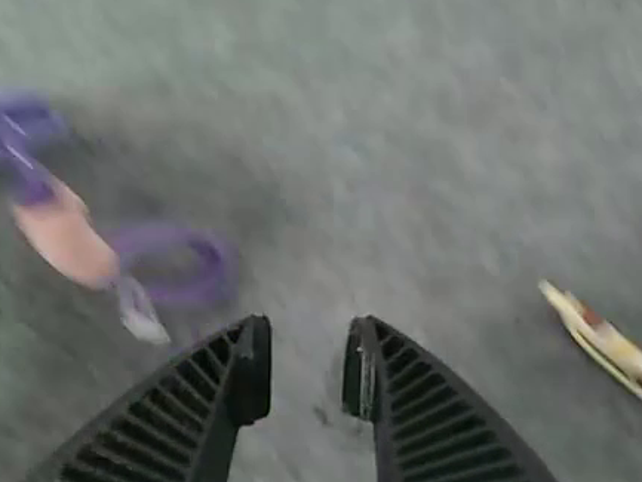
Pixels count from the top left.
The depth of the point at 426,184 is 317 millimeters.
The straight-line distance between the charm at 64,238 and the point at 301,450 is 133 millimeters.
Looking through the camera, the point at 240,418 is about 118 millimeters away.
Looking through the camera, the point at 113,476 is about 85 millimeters away.
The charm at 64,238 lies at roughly 185 millimeters from the camera.
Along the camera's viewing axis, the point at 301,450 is 268 millimeters out.
